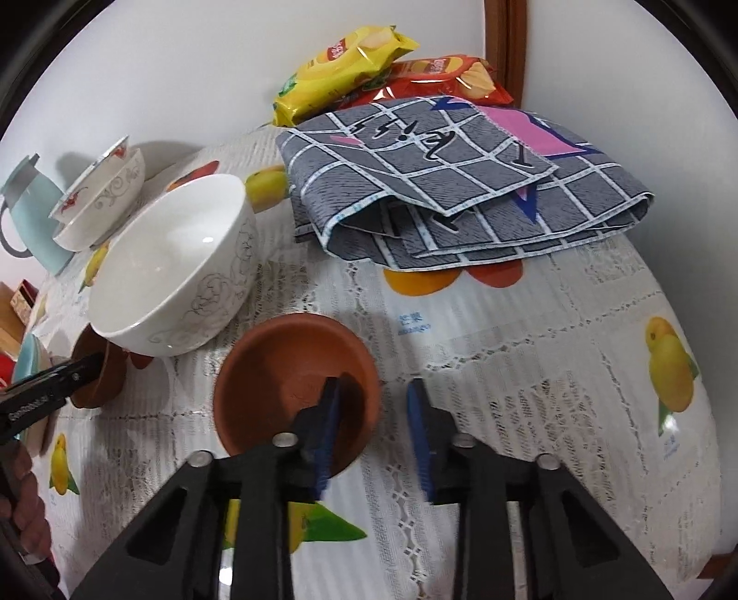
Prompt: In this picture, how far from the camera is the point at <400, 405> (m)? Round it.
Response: 0.12

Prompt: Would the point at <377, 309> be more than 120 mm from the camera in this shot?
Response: Yes

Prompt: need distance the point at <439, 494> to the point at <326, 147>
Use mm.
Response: 177

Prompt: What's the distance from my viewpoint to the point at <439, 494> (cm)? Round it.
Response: 6

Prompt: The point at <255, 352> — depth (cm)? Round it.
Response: 12

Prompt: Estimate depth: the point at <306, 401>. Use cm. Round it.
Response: 12

